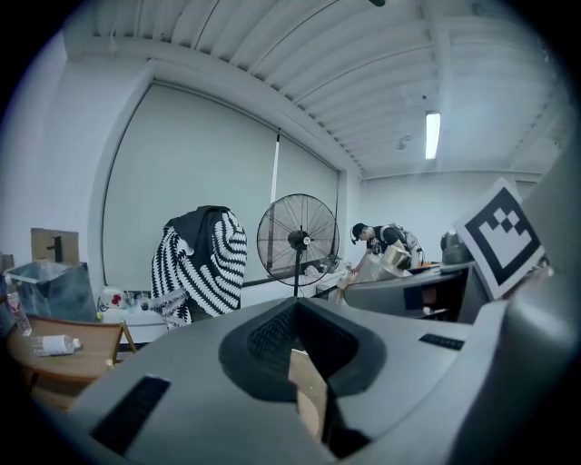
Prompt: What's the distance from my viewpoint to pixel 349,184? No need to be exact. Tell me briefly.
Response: 283 cm from the camera.

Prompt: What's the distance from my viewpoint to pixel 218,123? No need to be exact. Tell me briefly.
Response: 115 cm from the camera.

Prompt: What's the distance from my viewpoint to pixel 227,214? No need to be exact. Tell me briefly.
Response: 87 cm from the camera.

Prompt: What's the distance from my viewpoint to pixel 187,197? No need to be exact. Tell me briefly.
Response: 106 cm from the camera.

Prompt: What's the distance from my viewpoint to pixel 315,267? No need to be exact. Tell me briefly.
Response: 211 cm from the camera.

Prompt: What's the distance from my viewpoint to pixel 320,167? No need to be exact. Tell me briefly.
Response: 240 cm from the camera.

